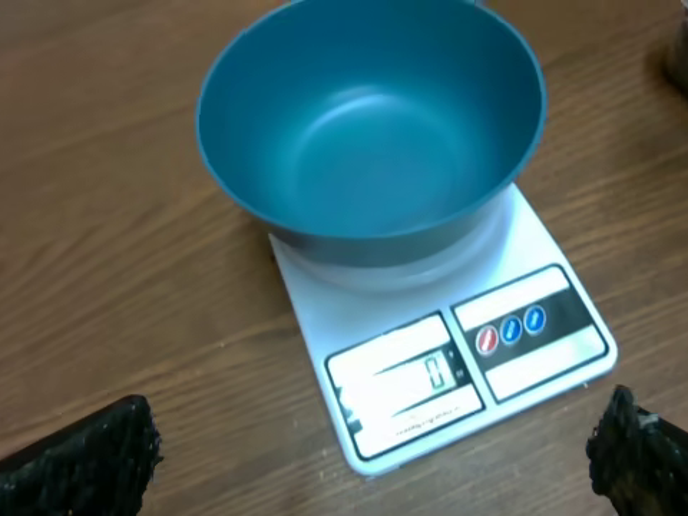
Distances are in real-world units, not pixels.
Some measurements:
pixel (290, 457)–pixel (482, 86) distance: 0.23 m.
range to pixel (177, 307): 0.30 m.
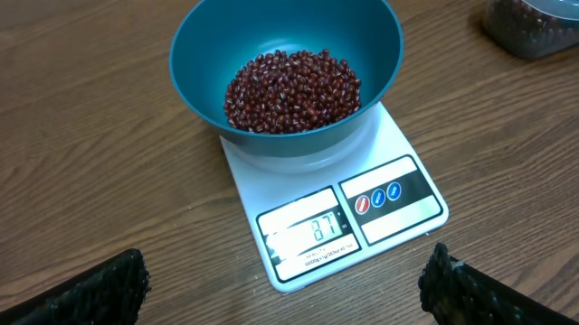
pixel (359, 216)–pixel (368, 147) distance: 0.06 m.
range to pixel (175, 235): 0.26 m.
